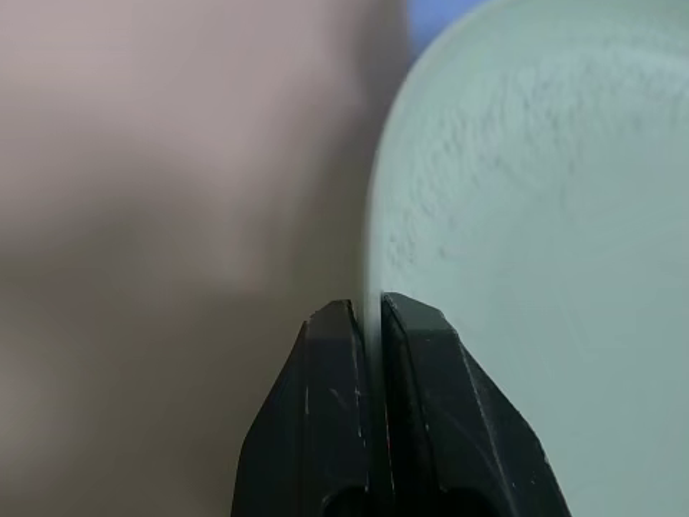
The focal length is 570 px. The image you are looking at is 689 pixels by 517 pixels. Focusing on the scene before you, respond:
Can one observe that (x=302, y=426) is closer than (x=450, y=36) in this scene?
Yes

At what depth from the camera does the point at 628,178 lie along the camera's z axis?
0.15m

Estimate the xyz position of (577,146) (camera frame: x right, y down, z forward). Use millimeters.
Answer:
(59, -28, 146)

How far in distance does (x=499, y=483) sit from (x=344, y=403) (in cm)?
1.9

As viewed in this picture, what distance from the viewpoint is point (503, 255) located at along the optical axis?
128 millimetres

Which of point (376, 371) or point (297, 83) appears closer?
point (376, 371)

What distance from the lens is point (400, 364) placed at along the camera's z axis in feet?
0.25

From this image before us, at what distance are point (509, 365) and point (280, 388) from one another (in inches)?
2.46

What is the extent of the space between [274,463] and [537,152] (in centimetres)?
10.8

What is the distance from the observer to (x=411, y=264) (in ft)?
0.38

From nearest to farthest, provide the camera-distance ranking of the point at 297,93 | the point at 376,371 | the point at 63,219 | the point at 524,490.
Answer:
the point at 524,490, the point at 376,371, the point at 63,219, the point at 297,93

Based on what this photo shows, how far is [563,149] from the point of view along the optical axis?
144mm

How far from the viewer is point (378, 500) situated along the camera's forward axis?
0.242ft

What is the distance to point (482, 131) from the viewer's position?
136 mm

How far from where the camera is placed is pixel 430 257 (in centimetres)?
11.9

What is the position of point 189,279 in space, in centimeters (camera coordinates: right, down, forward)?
(-3.2, 0.5, 11.5)

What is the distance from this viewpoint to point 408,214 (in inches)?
4.68

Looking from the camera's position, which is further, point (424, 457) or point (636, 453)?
point (636, 453)

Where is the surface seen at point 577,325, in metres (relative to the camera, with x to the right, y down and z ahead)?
(0.051, 0.015, 0.126)

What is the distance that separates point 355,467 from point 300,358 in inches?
0.70

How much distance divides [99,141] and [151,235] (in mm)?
25

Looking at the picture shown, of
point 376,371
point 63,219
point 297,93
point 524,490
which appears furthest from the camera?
point 297,93

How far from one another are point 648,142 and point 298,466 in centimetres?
13.8
